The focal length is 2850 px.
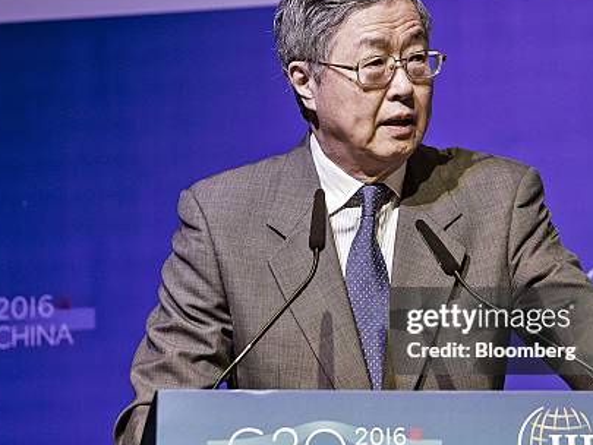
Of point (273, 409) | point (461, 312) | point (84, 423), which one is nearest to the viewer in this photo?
point (273, 409)

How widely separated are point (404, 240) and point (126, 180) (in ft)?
8.98

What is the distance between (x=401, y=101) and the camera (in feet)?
18.2

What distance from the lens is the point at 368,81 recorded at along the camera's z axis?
5.55 m

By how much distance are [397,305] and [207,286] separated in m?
0.42

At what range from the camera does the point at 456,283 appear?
532cm

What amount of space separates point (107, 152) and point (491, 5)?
47.1 inches

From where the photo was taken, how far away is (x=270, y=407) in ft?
12.4

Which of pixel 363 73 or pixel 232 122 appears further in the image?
pixel 232 122

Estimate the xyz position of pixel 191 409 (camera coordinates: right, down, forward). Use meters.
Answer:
(-0.14, 0.25, 3.77)

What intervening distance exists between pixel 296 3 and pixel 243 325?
72 cm

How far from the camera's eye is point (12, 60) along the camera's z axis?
8.26m

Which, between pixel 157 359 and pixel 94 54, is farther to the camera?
pixel 94 54

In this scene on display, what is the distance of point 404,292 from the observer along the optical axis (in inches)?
211

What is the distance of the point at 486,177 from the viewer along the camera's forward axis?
5.71 m

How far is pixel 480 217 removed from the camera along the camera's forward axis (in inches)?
219

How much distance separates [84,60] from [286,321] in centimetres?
290

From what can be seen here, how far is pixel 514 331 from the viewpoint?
535 centimetres

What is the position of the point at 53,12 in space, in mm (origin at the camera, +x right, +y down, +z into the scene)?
(-703, -608, 8239)

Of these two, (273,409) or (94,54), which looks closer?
(273,409)

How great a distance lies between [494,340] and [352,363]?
286 mm

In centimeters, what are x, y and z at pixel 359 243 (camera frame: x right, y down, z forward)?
(12, 4, 551)

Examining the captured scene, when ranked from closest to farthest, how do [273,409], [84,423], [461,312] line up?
[273,409], [461,312], [84,423]
